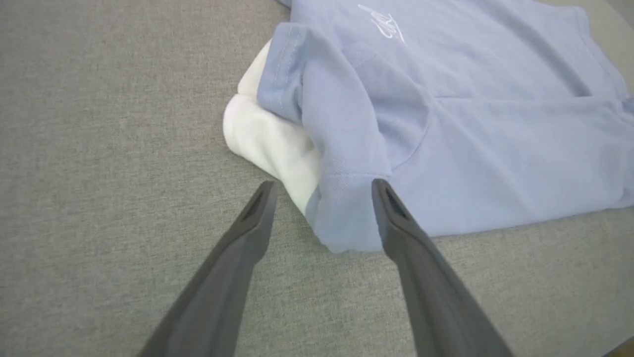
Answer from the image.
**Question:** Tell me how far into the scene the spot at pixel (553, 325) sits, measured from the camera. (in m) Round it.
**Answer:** ~0.17 m

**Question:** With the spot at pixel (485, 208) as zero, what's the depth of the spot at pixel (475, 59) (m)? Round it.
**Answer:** ~0.06 m

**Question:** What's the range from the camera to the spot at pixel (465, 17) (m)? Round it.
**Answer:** ~0.25 m

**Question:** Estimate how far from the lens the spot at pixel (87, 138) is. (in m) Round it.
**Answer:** ~0.15 m

